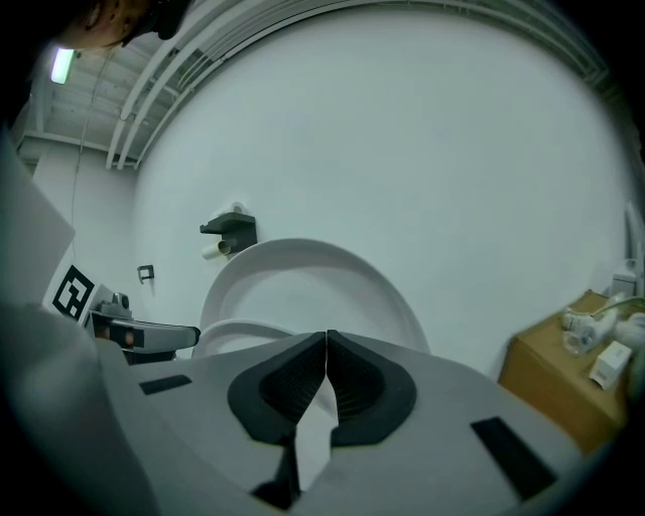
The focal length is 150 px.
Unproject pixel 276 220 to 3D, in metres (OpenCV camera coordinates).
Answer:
(-0.134, -0.108, 0.419)

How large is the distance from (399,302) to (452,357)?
0.372 metres

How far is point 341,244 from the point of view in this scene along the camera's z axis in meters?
0.366

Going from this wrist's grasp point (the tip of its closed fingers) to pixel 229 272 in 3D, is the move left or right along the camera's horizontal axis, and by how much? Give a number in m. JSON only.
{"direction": "left", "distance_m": 0.138}

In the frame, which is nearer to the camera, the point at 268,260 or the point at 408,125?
the point at 268,260

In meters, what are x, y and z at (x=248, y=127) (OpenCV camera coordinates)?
(-0.290, -0.507, 0.449)

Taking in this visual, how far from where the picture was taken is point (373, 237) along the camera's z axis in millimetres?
343

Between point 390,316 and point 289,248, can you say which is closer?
point 390,316

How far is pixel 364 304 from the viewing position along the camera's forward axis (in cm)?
17.1

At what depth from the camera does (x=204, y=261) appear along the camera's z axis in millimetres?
537

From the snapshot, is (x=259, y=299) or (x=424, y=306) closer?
(x=259, y=299)

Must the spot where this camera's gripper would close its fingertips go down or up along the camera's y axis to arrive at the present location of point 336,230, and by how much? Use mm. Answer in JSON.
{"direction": "up", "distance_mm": 121}

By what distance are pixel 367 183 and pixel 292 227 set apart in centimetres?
22.1

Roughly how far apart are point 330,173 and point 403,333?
0.379m

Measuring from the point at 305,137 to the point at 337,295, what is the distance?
0.455 m

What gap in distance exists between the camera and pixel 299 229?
15.65 inches

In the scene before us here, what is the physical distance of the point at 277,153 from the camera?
41.1cm

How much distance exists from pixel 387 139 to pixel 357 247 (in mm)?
294

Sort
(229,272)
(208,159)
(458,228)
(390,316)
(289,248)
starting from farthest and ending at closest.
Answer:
(208,159) → (458,228) → (229,272) → (289,248) → (390,316)

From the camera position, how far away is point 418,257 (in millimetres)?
315

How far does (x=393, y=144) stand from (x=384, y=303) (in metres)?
0.387

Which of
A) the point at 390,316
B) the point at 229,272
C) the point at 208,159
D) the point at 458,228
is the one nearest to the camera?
the point at 390,316

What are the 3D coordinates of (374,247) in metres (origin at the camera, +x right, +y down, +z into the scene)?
(0.118, -0.025, 0.344)

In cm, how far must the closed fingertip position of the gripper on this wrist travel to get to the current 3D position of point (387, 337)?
10.0

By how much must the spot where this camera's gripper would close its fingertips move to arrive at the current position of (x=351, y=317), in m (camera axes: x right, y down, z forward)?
(0.040, 0.019, 0.068)

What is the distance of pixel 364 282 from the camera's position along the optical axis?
0.566 feet

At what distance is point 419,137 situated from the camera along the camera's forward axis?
0.291 metres
